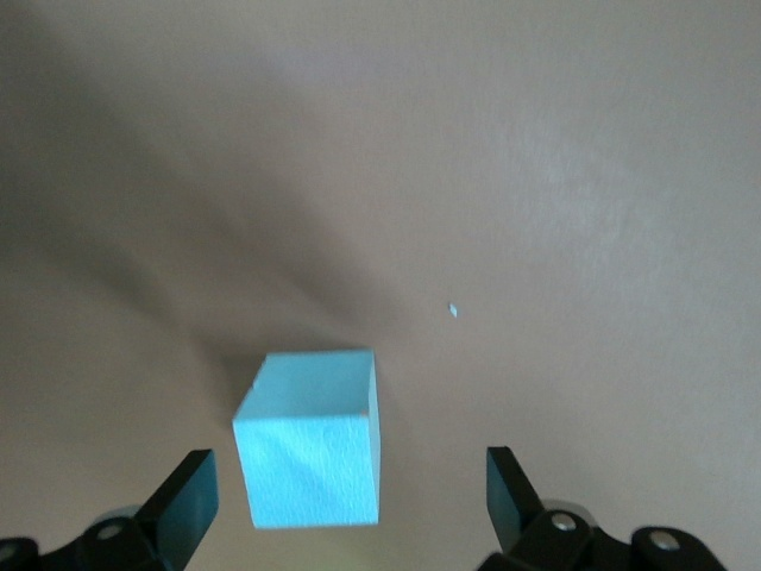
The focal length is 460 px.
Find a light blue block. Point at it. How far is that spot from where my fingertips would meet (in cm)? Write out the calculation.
Where the fingertips would meet: at (352, 455), depth ~ 16.4 cm
Light blue block: at (304, 422), depth ~ 18.6 cm
Ahead = object depth - fingertip depth = 18.6 - 16.4 = 2.2 cm
Right of the fingertips ~ -2.1 cm
Down from the fingertips ~ -0.5 cm
Straight-line distance = sqrt(ahead**2 + right**2 + down**2) = sqrt(2.2**2 + (-2.1)**2 + (-0.5)**2) = 3.1 cm
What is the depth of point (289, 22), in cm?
19.9
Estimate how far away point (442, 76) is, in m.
0.207
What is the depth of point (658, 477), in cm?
27.2
